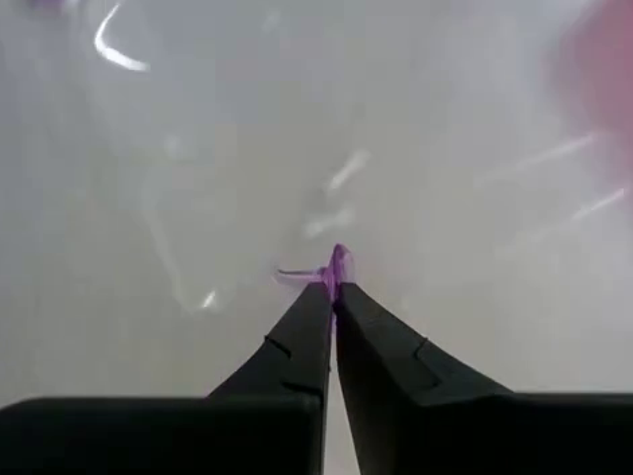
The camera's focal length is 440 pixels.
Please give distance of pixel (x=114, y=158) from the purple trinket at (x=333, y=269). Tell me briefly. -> It's about 12.3 centimetres.
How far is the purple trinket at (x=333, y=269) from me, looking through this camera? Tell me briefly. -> 21.8 centimetres from the camera.
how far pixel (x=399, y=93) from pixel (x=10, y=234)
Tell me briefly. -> The distance is about 21.0 centimetres.
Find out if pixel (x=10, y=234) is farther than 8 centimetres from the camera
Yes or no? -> yes
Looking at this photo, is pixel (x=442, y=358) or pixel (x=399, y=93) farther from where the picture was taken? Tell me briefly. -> Pixel (x=399, y=93), I'd say.
